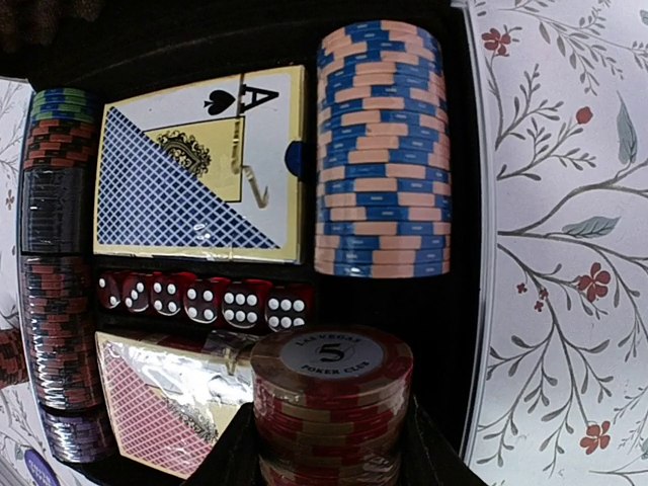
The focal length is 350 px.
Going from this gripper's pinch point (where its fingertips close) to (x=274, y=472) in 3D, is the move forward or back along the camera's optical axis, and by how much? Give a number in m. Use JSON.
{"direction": "back", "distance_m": 0.019}

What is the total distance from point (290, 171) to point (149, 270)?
6.8cm

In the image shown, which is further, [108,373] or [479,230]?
[108,373]

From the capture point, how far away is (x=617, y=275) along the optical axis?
0.107 m

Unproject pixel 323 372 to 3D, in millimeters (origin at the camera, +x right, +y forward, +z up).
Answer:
(-1, 75, -30)

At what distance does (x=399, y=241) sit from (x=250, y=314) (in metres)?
0.058

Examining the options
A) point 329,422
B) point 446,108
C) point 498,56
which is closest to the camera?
point 329,422

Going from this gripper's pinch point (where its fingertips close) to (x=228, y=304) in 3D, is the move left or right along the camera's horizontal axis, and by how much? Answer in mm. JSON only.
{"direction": "left", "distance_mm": 35}

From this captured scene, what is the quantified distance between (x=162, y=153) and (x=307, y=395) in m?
0.096

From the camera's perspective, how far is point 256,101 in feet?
0.346

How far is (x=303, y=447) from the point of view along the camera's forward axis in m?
0.069

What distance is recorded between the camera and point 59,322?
11.1 cm

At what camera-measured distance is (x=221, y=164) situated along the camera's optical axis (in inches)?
4.25

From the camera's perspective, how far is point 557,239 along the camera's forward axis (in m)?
0.112

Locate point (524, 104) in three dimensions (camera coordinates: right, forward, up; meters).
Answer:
(0.079, 0.114, 0.054)

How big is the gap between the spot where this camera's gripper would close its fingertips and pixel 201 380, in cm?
4.9

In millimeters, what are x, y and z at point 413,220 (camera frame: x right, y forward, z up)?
(21, 81, 5)

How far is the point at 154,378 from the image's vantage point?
115 millimetres

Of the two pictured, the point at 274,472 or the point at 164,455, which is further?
the point at 164,455

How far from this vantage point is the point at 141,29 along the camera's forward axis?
0.323 ft

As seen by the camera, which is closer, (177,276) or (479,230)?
(479,230)

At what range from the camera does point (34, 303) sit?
0.107 meters

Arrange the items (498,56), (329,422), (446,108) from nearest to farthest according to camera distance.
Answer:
(329,422) → (446,108) → (498,56)

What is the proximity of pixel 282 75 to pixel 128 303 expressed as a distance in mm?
105

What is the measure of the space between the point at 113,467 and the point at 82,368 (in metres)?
0.054

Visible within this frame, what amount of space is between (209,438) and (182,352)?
1.40 inches

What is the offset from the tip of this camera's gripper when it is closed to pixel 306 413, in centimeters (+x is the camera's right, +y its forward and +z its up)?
(-0.6, -2.5, 1.5)
